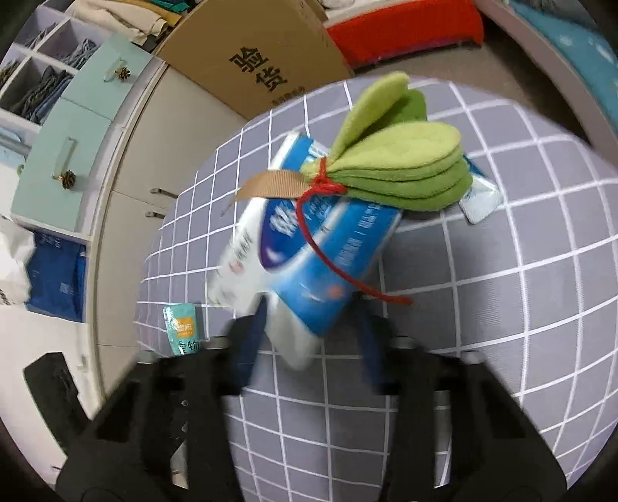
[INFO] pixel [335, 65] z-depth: 67.2 centimetres
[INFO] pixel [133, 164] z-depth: 48.8 centimetres
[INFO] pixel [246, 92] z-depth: 75.6 centimetres
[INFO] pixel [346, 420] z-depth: 11.0 centimetres
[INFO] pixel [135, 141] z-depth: 48.7 centimetres
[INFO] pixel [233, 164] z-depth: 21.3 centimetres
